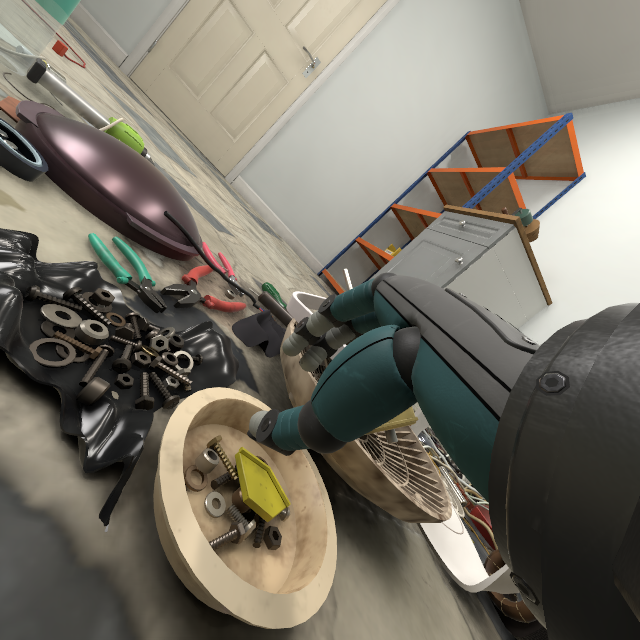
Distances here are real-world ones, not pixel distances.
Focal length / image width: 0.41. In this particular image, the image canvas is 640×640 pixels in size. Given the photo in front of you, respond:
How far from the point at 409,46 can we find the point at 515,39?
0.926m

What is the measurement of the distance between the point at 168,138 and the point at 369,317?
1.528 m

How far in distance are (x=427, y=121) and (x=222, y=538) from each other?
302.6 cm

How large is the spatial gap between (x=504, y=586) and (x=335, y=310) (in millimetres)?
388

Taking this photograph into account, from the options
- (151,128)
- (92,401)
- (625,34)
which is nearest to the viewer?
(92,401)

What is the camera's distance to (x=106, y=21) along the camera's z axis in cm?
171.9

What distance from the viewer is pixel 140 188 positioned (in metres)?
0.332

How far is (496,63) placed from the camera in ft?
7.574

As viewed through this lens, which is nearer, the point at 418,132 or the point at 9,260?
the point at 9,260

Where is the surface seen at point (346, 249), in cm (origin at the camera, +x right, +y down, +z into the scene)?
(25.1, -66.8, 267.1)

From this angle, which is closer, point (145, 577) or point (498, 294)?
point (145, 577)

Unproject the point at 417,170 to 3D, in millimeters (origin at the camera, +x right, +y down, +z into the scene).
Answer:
(883, -1354, 2551)

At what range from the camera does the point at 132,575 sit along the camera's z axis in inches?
4.71

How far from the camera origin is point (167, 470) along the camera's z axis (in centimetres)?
13.3

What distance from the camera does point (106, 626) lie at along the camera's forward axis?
104mm

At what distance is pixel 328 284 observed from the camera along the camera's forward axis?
112.02 inches

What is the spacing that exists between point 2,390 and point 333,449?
15.6cm

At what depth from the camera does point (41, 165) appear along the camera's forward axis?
26.0 cm

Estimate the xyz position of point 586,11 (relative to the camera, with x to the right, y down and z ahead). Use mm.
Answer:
(1794, -2077, 1897)

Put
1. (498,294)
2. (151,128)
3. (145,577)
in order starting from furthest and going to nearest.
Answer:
(498,294) > (151,128) > (145,577)

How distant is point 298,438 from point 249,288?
0.492 m

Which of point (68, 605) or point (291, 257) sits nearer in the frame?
point (68, 605)

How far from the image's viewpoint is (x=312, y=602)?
143mm
